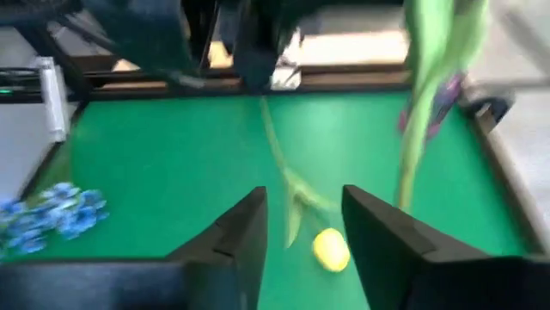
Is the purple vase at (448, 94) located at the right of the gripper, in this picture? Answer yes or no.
Yes.
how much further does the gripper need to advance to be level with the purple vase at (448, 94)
29.8 centimeters.
